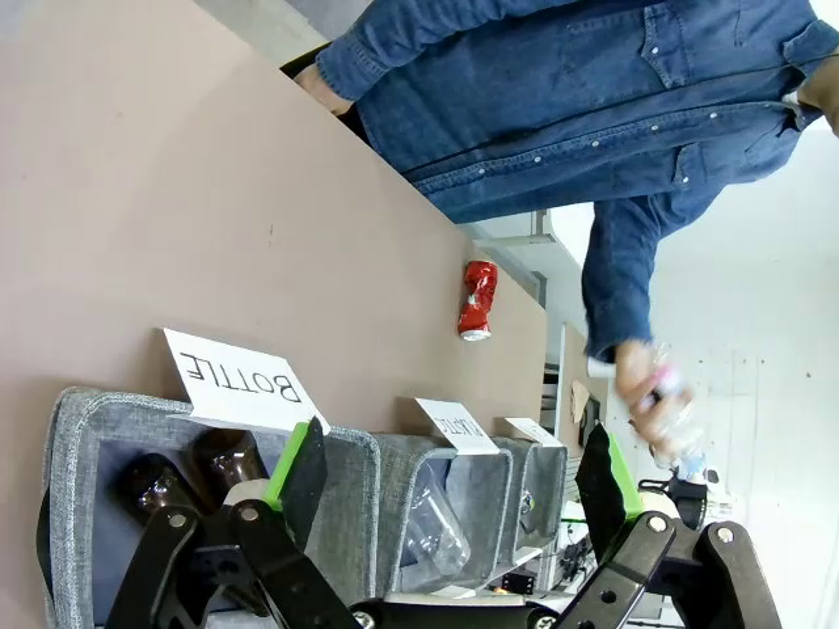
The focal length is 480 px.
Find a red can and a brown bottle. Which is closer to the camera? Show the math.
Red can: pixel (481, 274), depth ≈ 77.9 cm
Brown bottle: pixel (226, 455), depth ≈ 34.2 cm
Compare the depths: 34.2 < 77.9
Closer: brown bottle
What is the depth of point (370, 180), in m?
0.587
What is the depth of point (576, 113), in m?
0.552
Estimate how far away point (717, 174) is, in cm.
56.2
